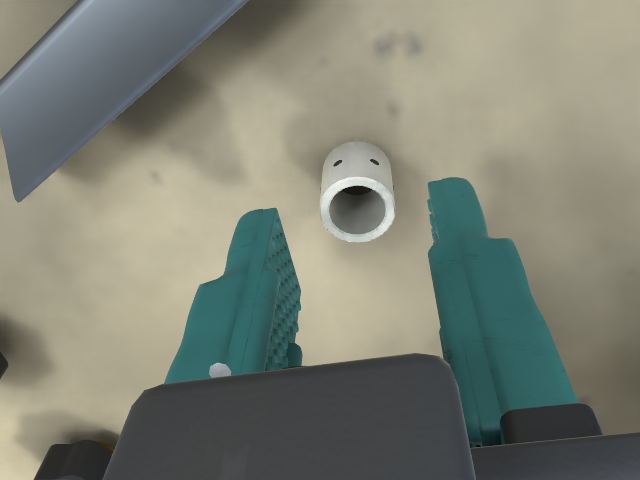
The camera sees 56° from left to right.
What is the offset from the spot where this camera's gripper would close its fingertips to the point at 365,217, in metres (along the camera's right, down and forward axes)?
(0.003, -0.007, 0.021)

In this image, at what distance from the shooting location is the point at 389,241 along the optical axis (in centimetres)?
20.1

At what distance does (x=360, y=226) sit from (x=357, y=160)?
0.063 feet

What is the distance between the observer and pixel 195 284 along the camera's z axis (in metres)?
0.214

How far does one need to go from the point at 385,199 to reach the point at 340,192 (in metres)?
0.027

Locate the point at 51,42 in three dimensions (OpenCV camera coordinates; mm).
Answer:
(-64, -47, 144)

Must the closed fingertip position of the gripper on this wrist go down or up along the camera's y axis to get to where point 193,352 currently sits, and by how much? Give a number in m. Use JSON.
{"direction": "down", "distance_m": 0.021}

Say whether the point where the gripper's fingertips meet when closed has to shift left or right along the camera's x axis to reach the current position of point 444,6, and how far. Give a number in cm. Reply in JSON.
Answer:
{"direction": "right", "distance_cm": 2.2}

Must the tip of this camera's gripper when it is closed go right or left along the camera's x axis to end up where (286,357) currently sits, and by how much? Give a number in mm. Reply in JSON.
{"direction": "left", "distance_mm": 18}

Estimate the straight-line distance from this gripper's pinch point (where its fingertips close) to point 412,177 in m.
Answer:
0.040

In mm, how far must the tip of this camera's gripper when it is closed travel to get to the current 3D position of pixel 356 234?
14

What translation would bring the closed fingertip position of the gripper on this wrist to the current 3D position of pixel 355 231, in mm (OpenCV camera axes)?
(0, -2, 15)

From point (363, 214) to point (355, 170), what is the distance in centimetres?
2.0

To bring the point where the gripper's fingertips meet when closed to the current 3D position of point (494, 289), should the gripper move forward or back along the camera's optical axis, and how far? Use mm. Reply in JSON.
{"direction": "back", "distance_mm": 50}

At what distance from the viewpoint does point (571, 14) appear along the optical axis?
159 mm

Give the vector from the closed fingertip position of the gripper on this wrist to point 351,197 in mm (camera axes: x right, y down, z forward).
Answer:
(-1, -13, 32)

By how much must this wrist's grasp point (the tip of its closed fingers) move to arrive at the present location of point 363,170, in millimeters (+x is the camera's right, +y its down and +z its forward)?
(1, -19, 7)

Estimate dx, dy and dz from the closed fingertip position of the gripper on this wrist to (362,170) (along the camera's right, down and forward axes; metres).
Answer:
(0.001, -0.019, 0.007)

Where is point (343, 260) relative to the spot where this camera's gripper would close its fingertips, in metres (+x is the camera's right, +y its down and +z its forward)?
(-0.003, 0.007, 0.048)

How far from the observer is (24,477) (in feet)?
0.925
